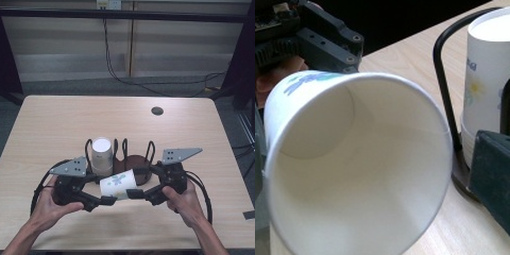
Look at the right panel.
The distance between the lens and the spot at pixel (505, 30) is 18.3 cm.
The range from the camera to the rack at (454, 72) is 41.1 cm.
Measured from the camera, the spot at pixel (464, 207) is 24.5 cm away.
